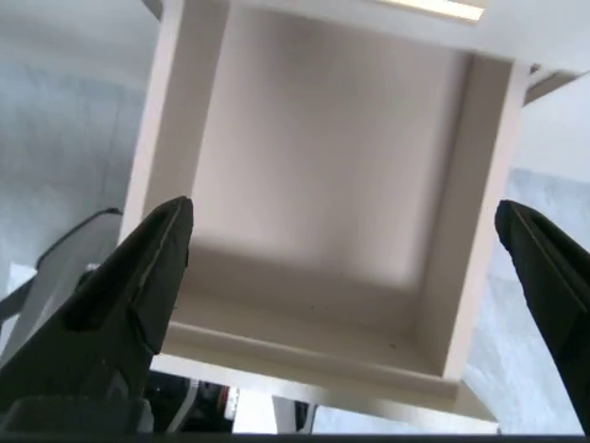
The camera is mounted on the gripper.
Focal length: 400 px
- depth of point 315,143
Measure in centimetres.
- Approx. 52 centimetres.
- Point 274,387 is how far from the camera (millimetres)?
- Approx. 373 millimetres.
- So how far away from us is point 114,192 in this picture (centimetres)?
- Approx. 88 centimetres.
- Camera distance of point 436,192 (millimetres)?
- Approx. 518 millimetres.
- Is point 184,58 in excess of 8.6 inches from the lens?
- Yes.
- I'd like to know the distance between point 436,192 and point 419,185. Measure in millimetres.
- Approx. 25 millimetres.
